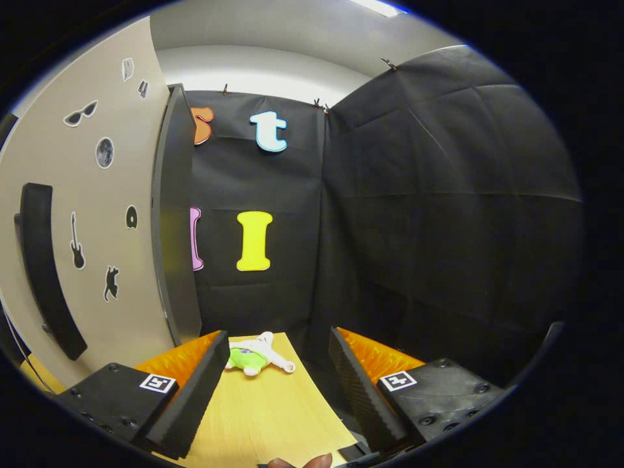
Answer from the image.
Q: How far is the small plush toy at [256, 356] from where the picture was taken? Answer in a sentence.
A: I'd estimate 54.6 centimetres.
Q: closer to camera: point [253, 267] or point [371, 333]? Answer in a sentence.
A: It's point [371, 333].
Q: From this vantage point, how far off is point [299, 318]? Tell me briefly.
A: Depth: 118.1 centimetres.
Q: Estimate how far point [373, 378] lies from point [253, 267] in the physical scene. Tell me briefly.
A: Close to 97.2 centimetres.
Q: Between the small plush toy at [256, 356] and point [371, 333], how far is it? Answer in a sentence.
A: They're about 49.9 centimetres apart.
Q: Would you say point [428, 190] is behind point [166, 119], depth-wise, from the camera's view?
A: Yes
